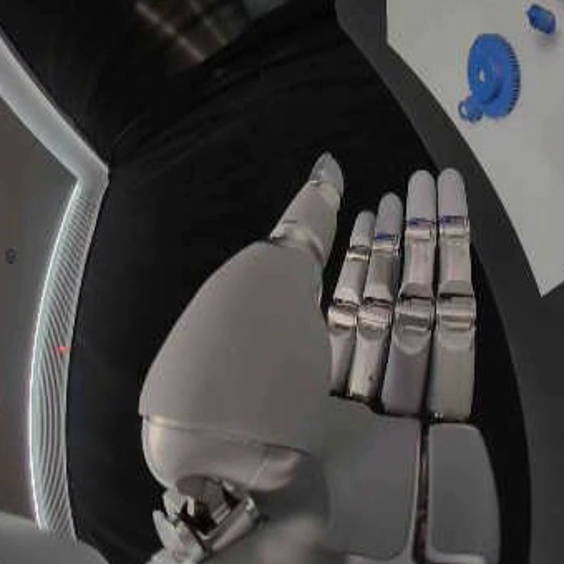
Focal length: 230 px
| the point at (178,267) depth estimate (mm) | 903 |
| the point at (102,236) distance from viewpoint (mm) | 1284 |
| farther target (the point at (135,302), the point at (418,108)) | point at (135,302) |
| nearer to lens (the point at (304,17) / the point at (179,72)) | point at (304,17) |
